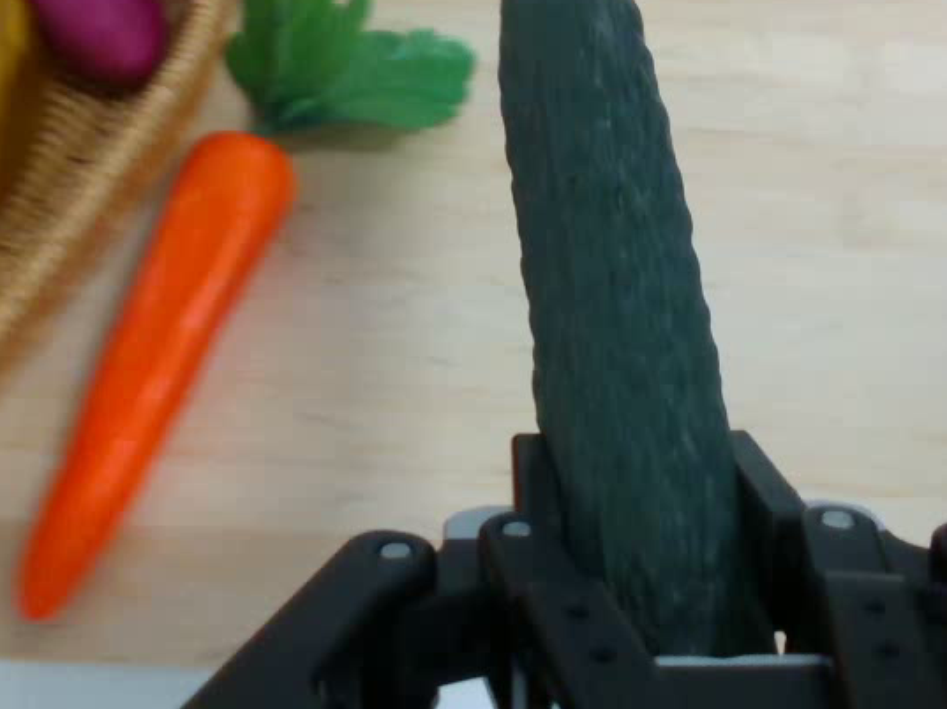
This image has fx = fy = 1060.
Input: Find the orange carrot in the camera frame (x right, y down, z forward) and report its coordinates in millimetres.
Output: [-103, 1, 355]
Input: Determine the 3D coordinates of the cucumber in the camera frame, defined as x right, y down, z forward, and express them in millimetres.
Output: [24, -11, 173]
